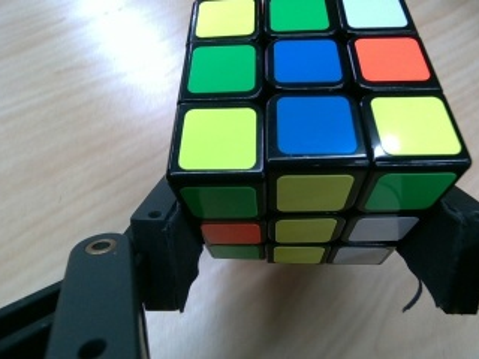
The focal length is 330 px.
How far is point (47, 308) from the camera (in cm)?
6.3
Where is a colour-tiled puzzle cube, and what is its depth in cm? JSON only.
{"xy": [319, 151], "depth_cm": 6.0}
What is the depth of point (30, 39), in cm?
22.2
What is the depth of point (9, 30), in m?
0.228
